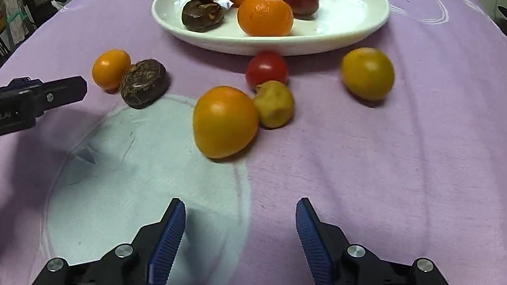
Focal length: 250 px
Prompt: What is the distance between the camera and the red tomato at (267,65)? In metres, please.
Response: Estimated at 0.160 m.

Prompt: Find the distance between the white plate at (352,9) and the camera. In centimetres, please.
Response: Estimated at 22.5 cm.

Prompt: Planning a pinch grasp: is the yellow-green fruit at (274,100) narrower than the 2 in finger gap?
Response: yes

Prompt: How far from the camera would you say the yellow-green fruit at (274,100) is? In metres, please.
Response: Looks like 0.145 m.

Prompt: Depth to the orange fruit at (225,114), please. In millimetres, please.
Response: It's about 132 mm away.

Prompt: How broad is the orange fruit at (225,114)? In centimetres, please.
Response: About 3.7 cm.

